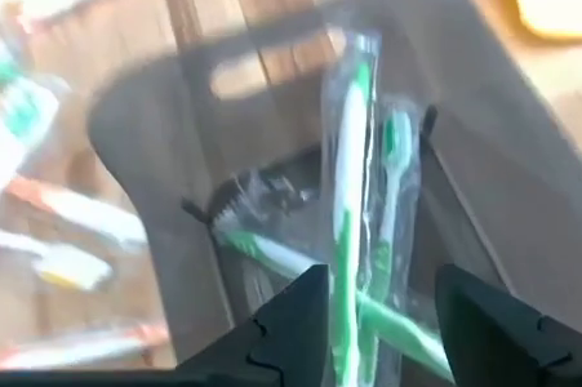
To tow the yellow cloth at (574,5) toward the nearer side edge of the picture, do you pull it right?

yes

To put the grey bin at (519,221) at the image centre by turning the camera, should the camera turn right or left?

right

